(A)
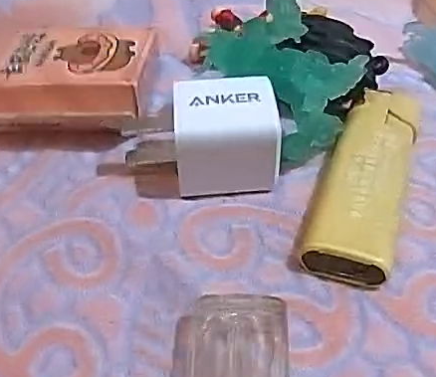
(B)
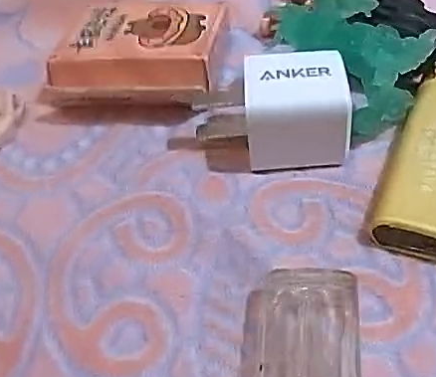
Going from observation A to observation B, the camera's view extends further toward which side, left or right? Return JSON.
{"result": "left"}
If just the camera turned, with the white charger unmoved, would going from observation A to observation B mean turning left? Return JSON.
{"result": "yes"}
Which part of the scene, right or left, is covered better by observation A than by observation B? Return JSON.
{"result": "right"}
